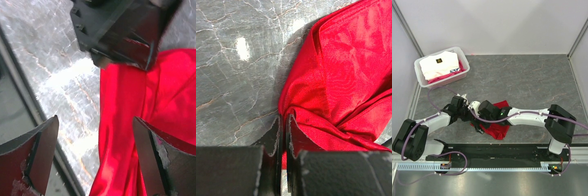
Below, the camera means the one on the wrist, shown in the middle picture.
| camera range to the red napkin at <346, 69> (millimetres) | 180 |
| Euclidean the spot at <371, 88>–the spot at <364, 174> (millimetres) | 213 |
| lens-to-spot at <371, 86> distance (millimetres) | 220 |
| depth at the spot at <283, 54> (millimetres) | 131 |
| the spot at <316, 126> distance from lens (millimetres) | 177 |
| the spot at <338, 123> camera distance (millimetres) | 209 |
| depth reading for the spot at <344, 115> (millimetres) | 207 |
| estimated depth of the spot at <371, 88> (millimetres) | 221 |
